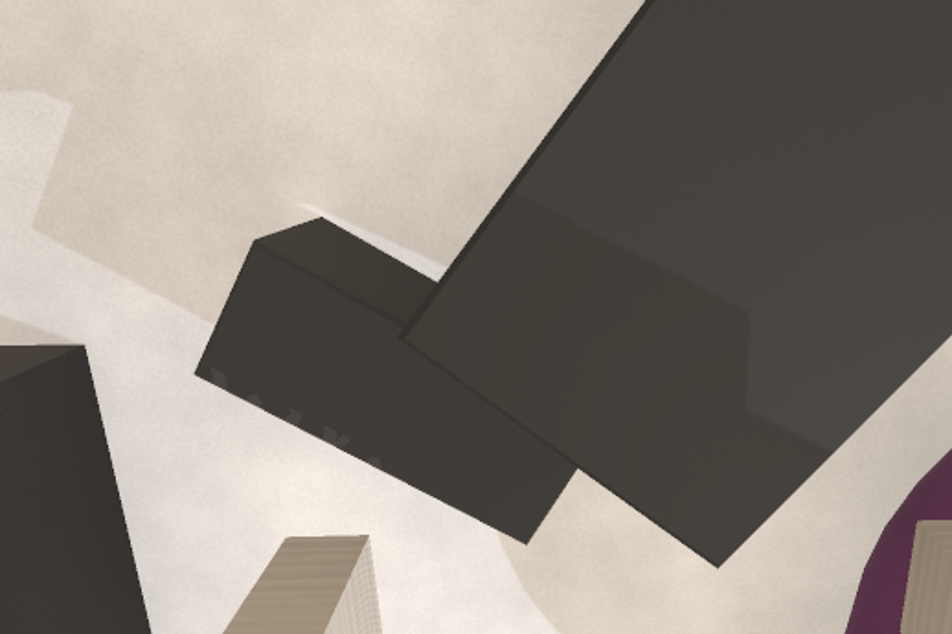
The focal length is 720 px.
Operator: How far ahead of the fingertips is the box at 368,384, measured along the gripper's pointing direction? Tell me briefly.
Robot: Still 48 millimetres.
Operator: How far ahead of the fingertips is the spot at 182,285, measured along the gripper's pointing direction? Tell me briefly.
Robot: Still 91 millimetres.
Operator: lateral offset of the box at 368,384 from the end effector's fingertips. Tell me briefly.
Robot: Approximately 49 millimetres left.
Operator: How far must the arm move sideways so the gripper is aligned with the box at 785,208? Tell me briefly.
Robot: Probably 13 millimetres right.
Operator: I need to center on the spot at 182,285. Shift left or right? Answer in a sentence.
Robot: That's left.
Operator: Please tell me the depth of the box at 785,208 as seen from the camera. Tell me briefly.
Robot: Somewhere near 78 millimetres.
Operator: camera image wise should i go up or down to be aiming at the box at 368,384
Tell me briefly.
Robot: Needs to go up.
